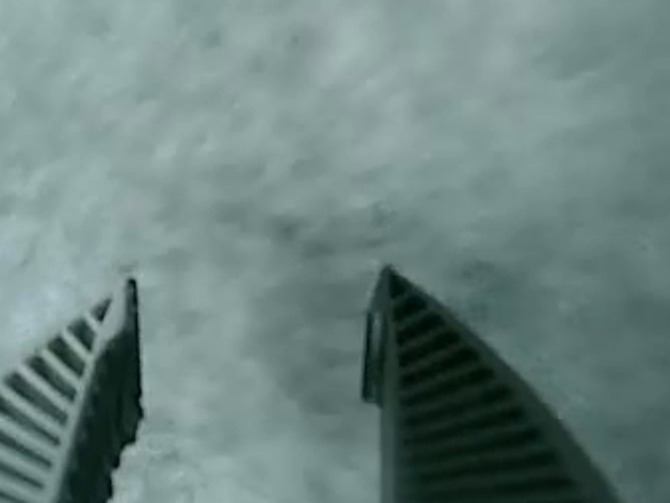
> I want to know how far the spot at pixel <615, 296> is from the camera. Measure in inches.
Depth: 5.4 inches.
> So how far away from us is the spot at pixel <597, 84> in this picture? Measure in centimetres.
14.0 centimetres, roughly.
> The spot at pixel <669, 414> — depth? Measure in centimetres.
Depth: 13.7 centimetres.
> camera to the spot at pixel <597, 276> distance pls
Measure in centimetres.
13.8 centimetres or so.
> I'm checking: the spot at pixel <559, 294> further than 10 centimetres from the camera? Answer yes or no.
yes
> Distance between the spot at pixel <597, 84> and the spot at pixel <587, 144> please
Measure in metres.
Approximately 0.009 metres.
